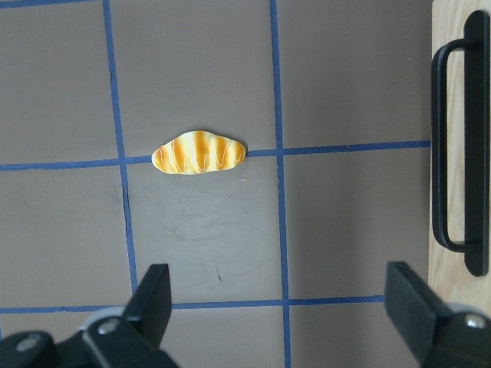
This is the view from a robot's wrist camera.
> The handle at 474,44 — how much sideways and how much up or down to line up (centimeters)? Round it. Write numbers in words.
seventeen centimetres to the right, then twelve centimetres up
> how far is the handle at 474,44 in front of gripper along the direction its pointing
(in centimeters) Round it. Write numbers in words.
eighteen centimetres
